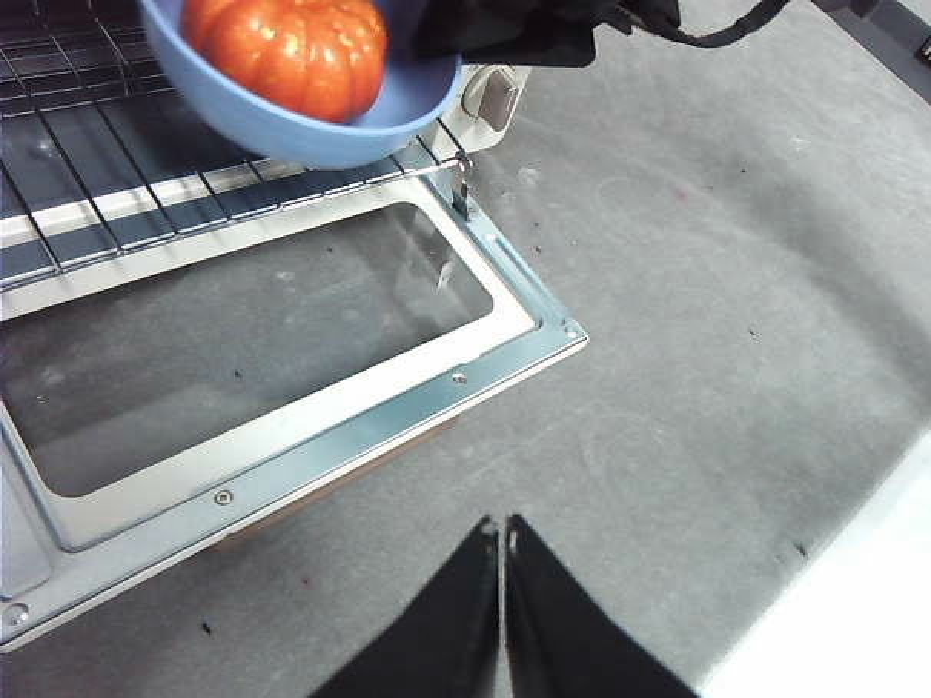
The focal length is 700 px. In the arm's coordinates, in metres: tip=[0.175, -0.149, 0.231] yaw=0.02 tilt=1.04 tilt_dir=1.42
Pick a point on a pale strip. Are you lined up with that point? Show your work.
Pale strip: pixel (874, 629)
Where the gripper would land if it went straight down: below the image
Offset right in the image ≈ 0.285 m
Offset up in the image ≈ 0.076 m
Image right, in the arm's axes = (cos(yaw), sin(yaw)) = (cos(0.02), sin(0.02)) = (1.000, 0.020)
Image up, in the arm's axes = (-sin(yaw), cos(yaw)) = (-0.020, 1.000)
Move = offset right × image right + offset up × image up = 0.285 × (1.000, 0.020) + 0.076 × (-0.020, 1.000) = (0.283, 0.082) m
Target = tip + move = (0.175, -0.149) + (0.283, 0.082) = (0.458, -0.067) m
Distance to move = √(0.283² + 0.082²) = 0.295 m
Lined up (within 0.02 m)? 0.295 ≥ 0.02, so no
